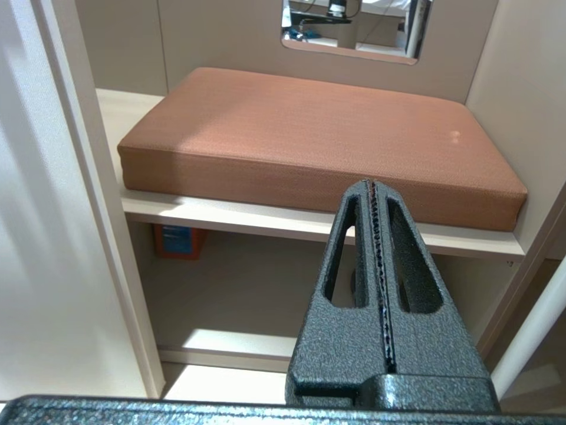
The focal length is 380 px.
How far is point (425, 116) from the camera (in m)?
0.857
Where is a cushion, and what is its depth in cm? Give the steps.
Location: (319, 135)
Opposite edges: (136, 125), (511, 167)
Apparent size = √((511 - 136)² + (167 - 125)²) = 377 px
True size ≈ 67.7 cm
Depth = focal length · true size / apparent size = 380 · 67.7 / 377 = 68.2 cm
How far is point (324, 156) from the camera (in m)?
0.641
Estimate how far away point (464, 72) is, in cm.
97.1
